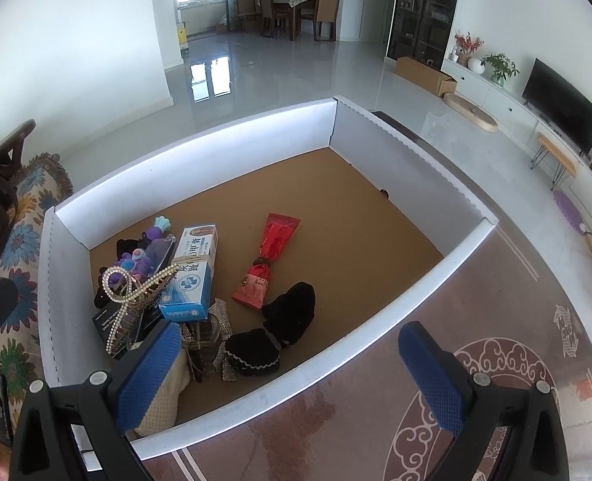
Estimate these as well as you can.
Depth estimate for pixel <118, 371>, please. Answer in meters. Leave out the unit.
0.060

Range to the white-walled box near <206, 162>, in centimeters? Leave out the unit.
32.9

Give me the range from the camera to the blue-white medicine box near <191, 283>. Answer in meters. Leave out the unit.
0.231

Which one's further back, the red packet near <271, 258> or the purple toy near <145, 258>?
red packet

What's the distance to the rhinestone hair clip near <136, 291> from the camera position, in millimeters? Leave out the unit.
204

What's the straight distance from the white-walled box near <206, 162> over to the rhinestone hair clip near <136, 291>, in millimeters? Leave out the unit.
201

